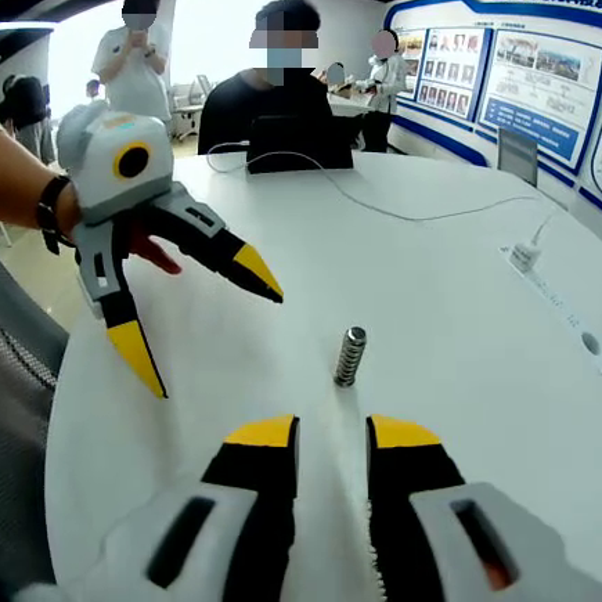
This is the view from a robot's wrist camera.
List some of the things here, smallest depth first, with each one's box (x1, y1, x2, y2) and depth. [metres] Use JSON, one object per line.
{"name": "metal spring", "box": [334, 327, 367, 387], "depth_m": 0.178}
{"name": "white power adapter", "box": [509, 210, 555, 273], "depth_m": 0.360}
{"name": "black laptop", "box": [246, 115, 354, 174], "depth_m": 0.516}
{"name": "gray mesh chair", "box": [498, 127, 538, 187], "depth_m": 1.494}
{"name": "wall poster board", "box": [417, 28, 490, 120], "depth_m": 2.380}
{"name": "wall poster board", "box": [396, 29, 426, 100], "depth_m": 2.767}

